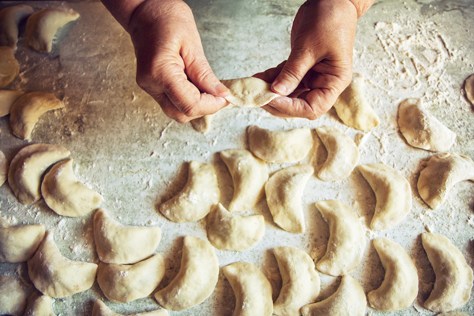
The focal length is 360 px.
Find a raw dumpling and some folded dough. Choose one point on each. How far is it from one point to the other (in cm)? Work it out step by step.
Raw dumpling: pixel (191, 277), depth ~ 40.3 cm
Folded dough: pixel (58, 271), depth ~ 40.8 cm
Gap across the image ~ 15.3 cm
Depth gap = 40.8 - 40.3 = 0.5 cm
Distance = sqrt(gap across the image**2 + depth gap**2) = sqrt(15.3**2 + 0.5**2) = 15.3 cm
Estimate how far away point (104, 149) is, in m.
0.472
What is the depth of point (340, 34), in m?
0.389
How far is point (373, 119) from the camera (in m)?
0.476
